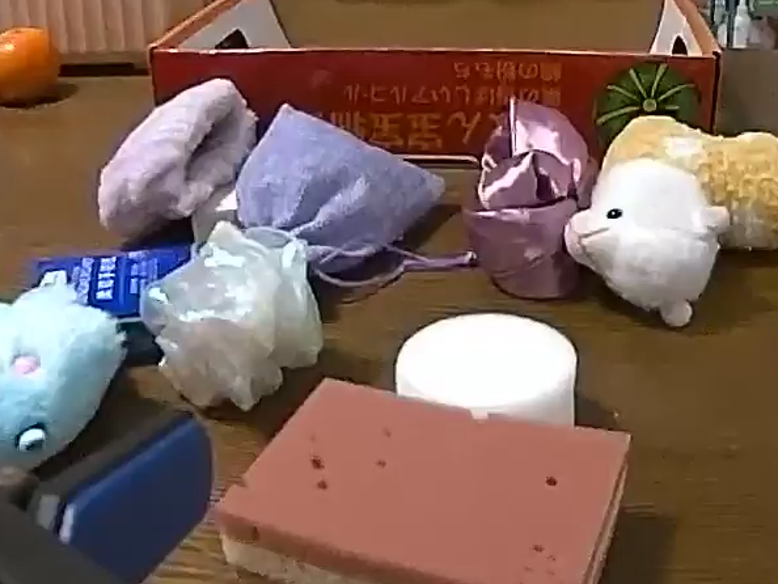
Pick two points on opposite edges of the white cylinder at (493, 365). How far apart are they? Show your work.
Physical span ≈ 6.0 cm
Opposite edges: (398, 355), (576, 374)
Apparent span = √((576 − 398)² + (374 − 355)²) = 179 px
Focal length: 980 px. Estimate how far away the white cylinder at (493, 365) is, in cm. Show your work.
Distance from the camera = focal length × physical span ÷ apparent span = 980 × 6.0 ÷ 179 = 32.8 cm
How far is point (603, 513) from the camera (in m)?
0.249
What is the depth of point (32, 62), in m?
0.668
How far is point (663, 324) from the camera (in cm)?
40.6
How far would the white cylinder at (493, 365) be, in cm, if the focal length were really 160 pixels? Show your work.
Distance from the camera = focal length × physical span ÷ apparent span = 160 × 6.0 ÷ 179 = 5.4 cm
